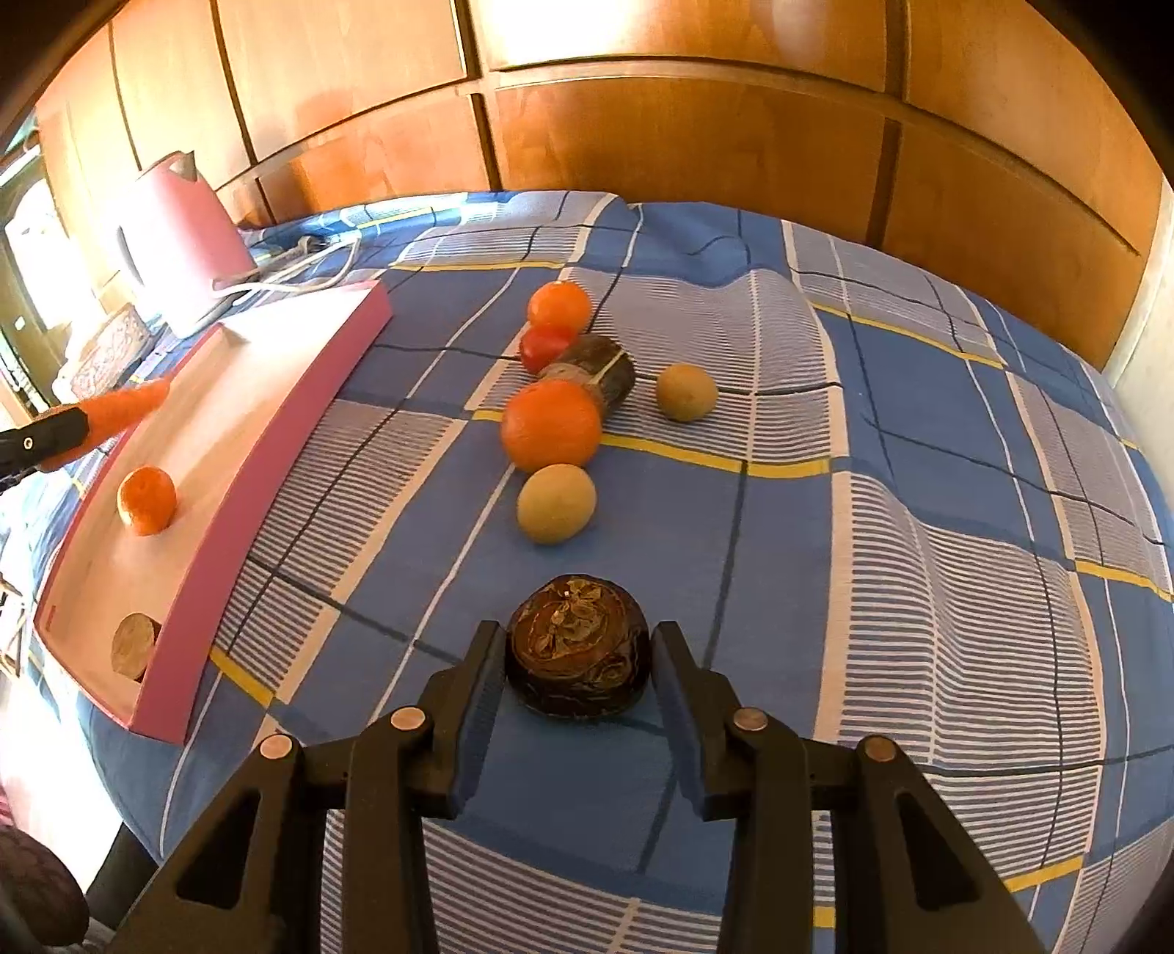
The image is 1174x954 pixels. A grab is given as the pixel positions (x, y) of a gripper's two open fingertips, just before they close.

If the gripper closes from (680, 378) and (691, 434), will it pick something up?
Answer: Yes

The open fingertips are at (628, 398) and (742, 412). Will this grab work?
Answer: Yes

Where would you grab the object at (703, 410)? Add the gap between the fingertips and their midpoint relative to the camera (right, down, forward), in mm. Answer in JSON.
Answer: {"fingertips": [[637, 401], [733, 407]], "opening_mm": 44, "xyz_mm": [49, -48, 194]}

